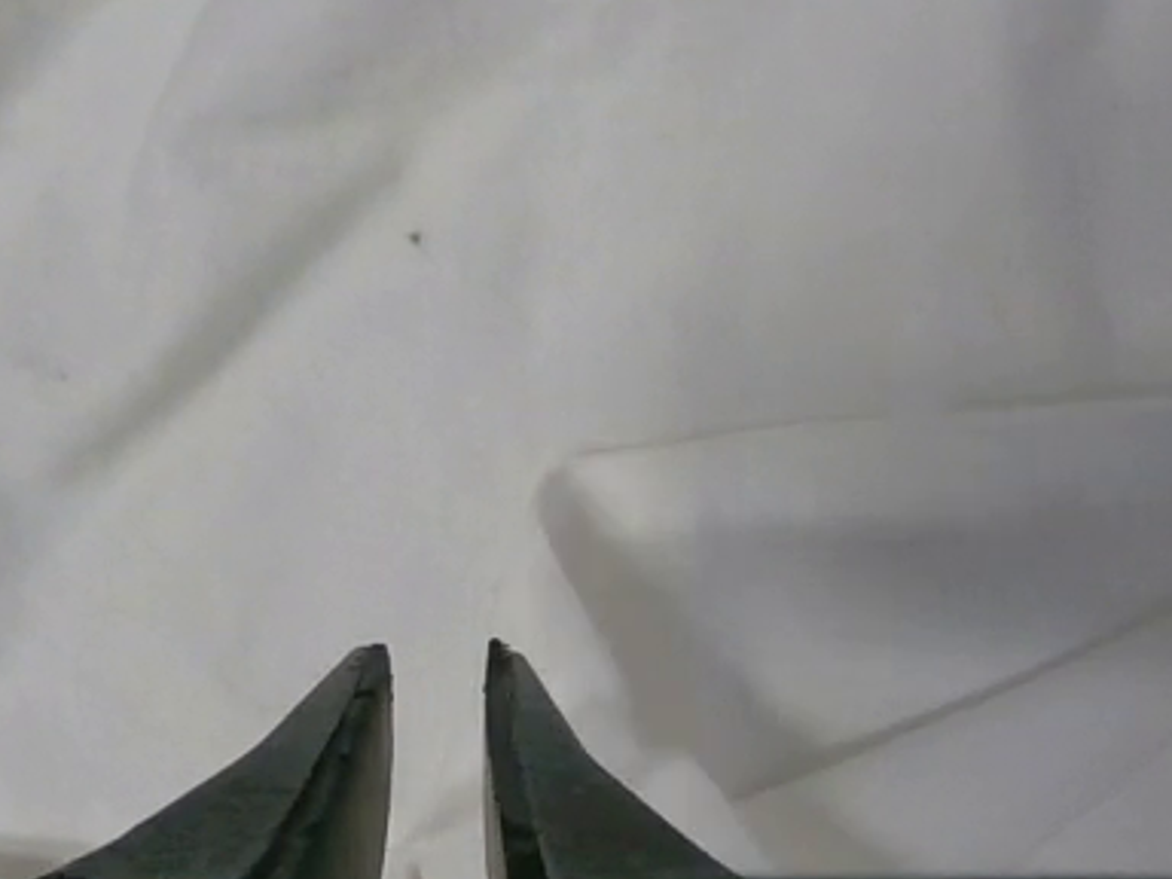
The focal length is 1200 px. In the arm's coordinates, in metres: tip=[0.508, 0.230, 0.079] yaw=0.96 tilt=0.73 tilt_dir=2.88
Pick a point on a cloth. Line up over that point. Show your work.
Cloth: at (801, 267)
Where the gripper would land: (555, 567)
Error right in the image ~ 0.039 m
Error up in the image ~ 0.051 m
Image right, in the arm's axes = (cos(yaw), sin(yaw)) = (cos(0.96), sin(0.96)) = (0.574, 0.819)
Image up, in the arm's axes = (-sin(yaw), cos(yaw)) = (-0.819, 0.574)
Move = error right * image right + error up * image up = 0.039 * (0.574, 0.819) + 0.051 * (-0.819, 0.574) = (-0.019, 0.061) m
Target = tip + move = (0.508, 0.230) + (-0.019, 0.061) = (0.489, 0.291) m
Length of the move = sqrt((-0.019)**2 + 0.061**2) = 0.064 m
Lined up already (within 0.02 m)? 0.064 >= 0.02, so no
